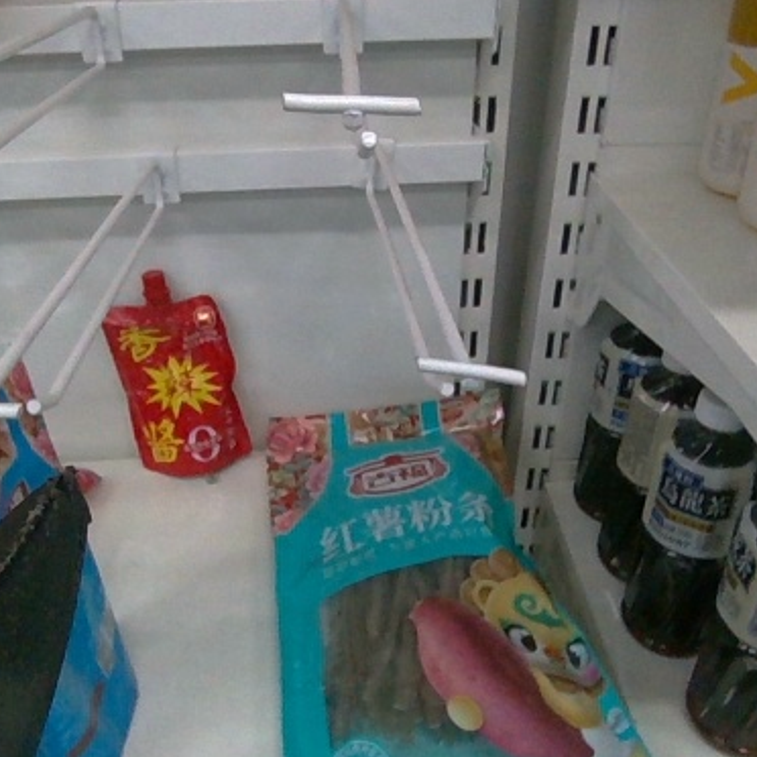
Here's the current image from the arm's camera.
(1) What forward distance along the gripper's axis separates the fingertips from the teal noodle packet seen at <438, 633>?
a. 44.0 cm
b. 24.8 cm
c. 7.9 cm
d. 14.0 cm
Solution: b
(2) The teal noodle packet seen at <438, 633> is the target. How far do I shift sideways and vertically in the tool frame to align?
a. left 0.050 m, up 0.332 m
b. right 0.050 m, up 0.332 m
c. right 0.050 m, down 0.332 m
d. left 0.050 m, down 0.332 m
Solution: c
